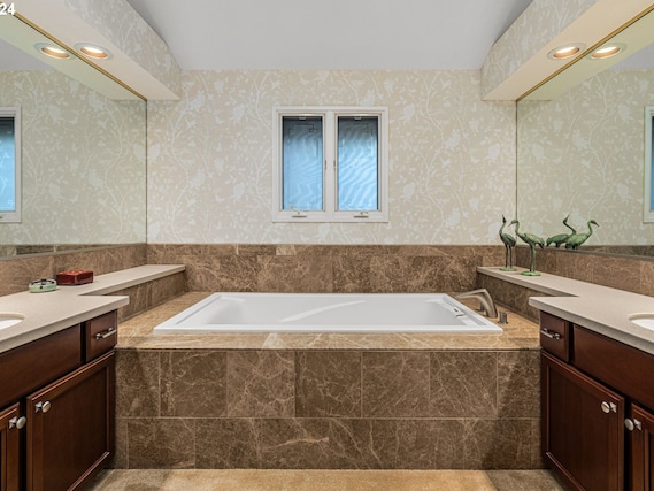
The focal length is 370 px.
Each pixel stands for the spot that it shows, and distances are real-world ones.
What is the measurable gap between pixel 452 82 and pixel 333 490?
2809mm

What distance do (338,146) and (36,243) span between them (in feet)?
6.79

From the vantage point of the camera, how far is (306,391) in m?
1.70

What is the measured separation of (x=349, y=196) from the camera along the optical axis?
3.01 m

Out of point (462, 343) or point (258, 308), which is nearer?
point (462, 343)

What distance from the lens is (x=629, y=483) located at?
3.83ft

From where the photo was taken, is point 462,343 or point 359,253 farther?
point 359,253

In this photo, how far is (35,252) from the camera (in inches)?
75.8

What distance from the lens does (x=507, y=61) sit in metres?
2.44

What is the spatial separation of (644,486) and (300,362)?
1.24 metres

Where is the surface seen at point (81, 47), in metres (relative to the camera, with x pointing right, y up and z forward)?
(-1.35, 1.08, 2.06)

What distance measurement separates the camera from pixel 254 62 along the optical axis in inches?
112

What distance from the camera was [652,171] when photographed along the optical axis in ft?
5.64

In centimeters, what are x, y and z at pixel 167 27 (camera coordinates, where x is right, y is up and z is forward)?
(-111, 152, 260)

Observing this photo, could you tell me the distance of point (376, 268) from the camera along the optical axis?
9.63ft

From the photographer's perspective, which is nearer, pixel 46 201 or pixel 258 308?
pixel 46 201

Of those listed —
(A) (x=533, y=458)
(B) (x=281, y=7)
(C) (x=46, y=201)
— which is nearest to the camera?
(A) (x=533, y=458)

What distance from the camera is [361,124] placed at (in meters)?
3.00

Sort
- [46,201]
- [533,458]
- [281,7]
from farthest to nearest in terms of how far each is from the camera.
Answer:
1. [281,7]
2. [46,201]
3. [533,458]

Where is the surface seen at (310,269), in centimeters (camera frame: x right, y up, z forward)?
(-13, -19, 295)

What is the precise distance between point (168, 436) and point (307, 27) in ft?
8.62

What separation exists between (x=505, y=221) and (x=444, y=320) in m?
0.91

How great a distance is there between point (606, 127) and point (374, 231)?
5.18 feet
